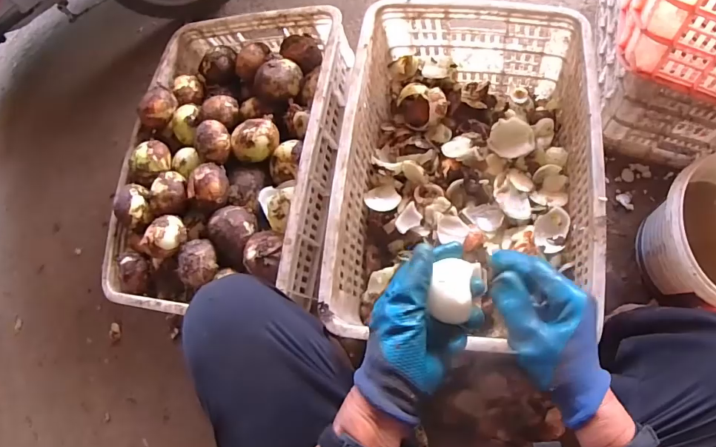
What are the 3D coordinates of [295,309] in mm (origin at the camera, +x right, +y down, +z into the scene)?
(-62, 83, 440)

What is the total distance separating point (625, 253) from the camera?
654 mm

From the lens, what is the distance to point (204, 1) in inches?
38.08

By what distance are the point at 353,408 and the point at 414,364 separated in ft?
0.197

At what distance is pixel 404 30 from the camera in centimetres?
66.0

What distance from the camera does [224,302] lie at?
0.384m

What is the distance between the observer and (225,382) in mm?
368

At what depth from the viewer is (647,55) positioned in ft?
1.495

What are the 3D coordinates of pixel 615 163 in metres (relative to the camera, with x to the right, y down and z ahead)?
(0.447, -0.113, 0.707)

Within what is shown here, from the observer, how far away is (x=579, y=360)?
11.60 inches

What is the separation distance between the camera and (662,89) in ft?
1.663

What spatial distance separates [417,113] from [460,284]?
1.321ft

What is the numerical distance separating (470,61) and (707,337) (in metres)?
0.547

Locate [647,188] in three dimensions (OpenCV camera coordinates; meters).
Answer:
(0.485, -0.067, 0.661)

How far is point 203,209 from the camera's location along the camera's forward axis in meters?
0.641
